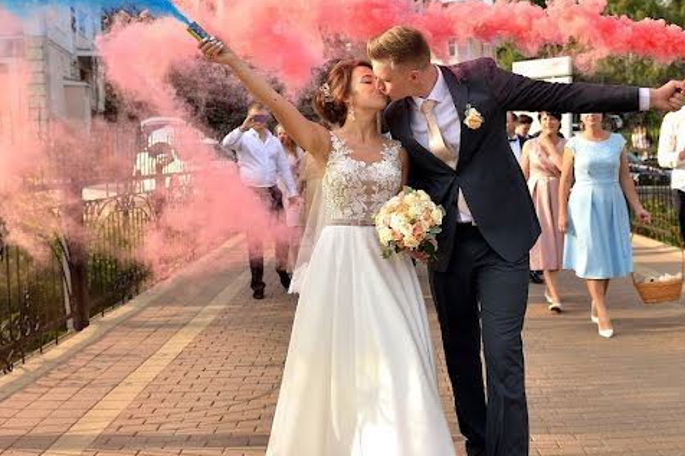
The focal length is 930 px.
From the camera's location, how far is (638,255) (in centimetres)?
1367

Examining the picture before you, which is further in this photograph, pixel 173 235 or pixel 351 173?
pixel 173 235

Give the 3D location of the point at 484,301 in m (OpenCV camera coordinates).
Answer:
(0.62, 0.32, 4.05)

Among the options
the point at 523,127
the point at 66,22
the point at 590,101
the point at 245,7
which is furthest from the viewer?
the point at 523,127

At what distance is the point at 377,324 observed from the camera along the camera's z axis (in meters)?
3.87

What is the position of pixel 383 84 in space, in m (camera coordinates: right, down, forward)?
(0.17, -0.61, 3.91)

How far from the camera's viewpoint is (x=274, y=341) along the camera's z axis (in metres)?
8.16

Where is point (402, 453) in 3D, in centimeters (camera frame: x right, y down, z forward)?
(23, 87, 364)

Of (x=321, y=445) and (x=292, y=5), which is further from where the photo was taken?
(x=292, y=5)

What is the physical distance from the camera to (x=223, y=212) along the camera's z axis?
1506cm

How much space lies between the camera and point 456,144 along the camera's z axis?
4.03 metres

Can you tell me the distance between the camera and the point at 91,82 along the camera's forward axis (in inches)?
575

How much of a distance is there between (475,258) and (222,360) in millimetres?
3820

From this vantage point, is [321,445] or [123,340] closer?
[321,445]

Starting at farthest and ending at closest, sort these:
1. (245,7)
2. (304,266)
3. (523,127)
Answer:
(523,127) → (245,7) → (304,266)

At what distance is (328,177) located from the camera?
414cm

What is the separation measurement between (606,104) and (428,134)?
775mm

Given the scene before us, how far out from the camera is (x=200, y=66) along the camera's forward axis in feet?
46.4

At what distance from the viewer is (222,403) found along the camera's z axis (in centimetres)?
614

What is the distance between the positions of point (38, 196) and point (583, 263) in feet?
15.5

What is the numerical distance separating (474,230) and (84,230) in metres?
5.73

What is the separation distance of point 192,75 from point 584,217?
25.9 feet

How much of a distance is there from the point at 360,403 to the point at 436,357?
338 centimetres
